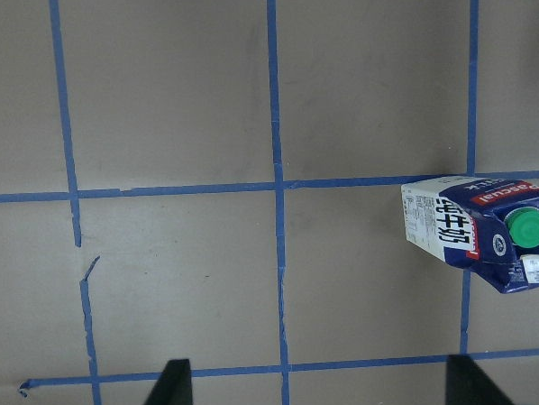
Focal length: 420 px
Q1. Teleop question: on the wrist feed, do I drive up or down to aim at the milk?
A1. up

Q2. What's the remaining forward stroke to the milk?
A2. 7.9 inches

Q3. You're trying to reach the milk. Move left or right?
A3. right

